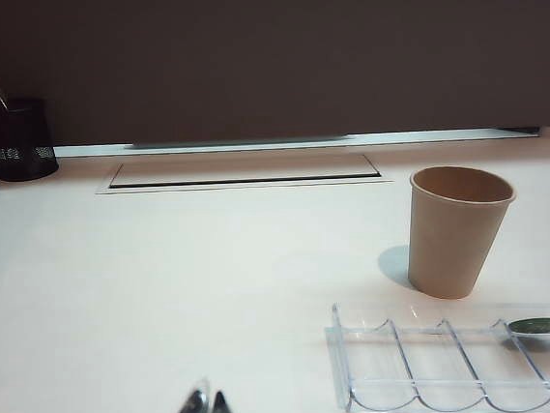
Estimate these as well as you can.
The cup @ (459,233) length, in mm? 110 mm
depth from camera for the cup @ (459,233)
(in mm) 335 mm
Could you tell me how far apart the green chip @ (531,326) and the tray @ (365,373) really are, in mm? 126 mm
